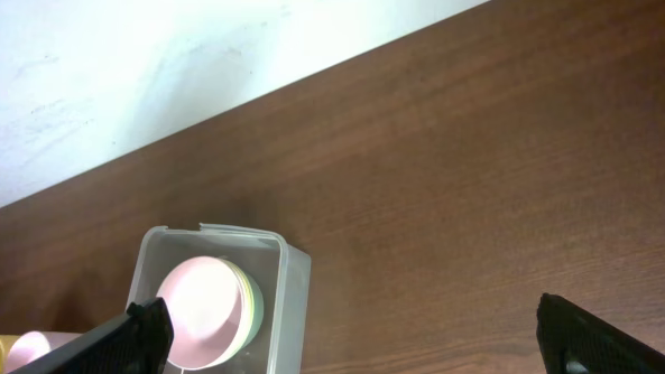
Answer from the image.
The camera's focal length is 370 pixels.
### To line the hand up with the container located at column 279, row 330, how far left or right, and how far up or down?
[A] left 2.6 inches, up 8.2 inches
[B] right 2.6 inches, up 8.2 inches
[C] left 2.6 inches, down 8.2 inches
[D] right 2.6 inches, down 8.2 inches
C

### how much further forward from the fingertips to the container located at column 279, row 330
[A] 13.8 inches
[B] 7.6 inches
B

